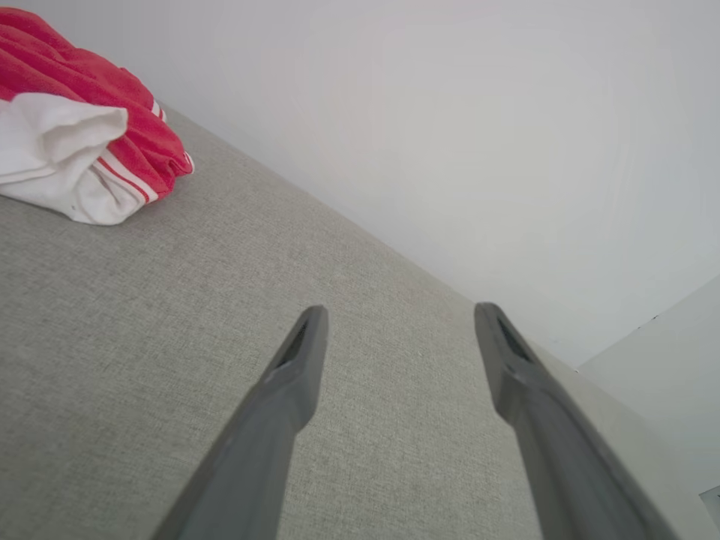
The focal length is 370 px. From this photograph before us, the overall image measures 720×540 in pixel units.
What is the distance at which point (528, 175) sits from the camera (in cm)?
54.6

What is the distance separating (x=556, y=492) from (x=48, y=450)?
194 mm

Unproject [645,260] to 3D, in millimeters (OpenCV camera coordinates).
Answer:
(520, -16, 619)

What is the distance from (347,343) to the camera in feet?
0.92

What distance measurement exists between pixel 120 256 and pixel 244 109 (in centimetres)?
35.9

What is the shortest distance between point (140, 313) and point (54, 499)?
0.09 meters

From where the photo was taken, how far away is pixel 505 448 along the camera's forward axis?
0.29 meters

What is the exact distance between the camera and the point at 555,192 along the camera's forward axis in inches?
21.99

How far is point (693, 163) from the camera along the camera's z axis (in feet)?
1.68

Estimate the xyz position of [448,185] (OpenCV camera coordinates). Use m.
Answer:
(0.138, -0.132, 0.566)

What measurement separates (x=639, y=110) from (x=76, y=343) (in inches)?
26.00

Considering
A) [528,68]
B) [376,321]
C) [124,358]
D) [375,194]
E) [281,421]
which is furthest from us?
[375,194]

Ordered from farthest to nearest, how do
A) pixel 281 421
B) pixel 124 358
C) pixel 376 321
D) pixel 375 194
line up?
1. pixel 375 194
2. pixel 376 321
3. pixel 124 358
4. pixel 281 421

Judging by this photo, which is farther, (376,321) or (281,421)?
(376,321)

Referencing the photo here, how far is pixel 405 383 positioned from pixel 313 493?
106 millimetres

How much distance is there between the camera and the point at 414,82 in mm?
484

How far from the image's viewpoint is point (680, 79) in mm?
446

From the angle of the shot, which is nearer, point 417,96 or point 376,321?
point 376,321

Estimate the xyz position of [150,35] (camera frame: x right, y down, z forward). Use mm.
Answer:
(-266, -298, 482)

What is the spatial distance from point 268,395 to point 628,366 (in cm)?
100.3

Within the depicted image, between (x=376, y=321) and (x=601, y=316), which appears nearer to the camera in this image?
(x=376, y=321)

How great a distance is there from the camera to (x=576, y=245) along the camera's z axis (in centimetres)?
61.3

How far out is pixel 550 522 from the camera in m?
0.06
